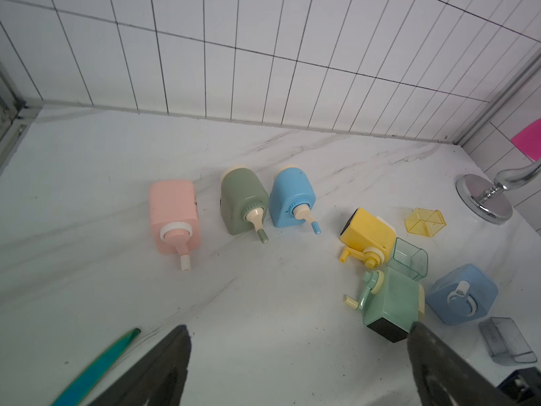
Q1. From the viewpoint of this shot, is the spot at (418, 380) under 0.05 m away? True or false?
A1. False.

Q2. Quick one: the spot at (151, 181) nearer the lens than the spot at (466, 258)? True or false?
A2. True.

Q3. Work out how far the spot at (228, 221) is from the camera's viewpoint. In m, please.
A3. Estimated at 0.348 m.

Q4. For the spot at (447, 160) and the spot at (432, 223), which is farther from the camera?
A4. The farther one is the spot at (447, 160).

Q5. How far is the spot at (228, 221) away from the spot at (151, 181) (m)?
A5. Estimated: 0.150 m.

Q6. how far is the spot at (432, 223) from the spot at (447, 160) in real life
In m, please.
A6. Just about 0.376 m.

